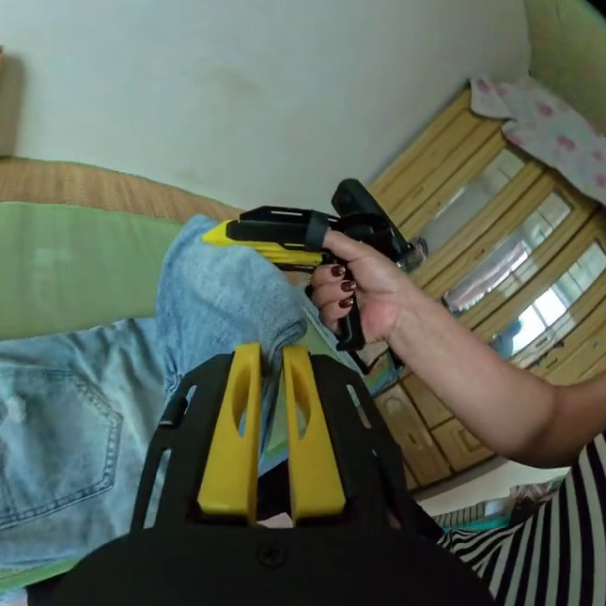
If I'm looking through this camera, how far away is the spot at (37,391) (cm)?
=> 28.7 centimeters
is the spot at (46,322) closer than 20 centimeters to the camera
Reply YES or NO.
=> NO
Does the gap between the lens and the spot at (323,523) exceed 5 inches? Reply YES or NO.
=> NO
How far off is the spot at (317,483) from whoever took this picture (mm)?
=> 61 millimeters
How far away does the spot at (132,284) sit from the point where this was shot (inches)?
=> 25.2 inches
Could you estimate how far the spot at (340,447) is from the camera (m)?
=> 0.071 meters
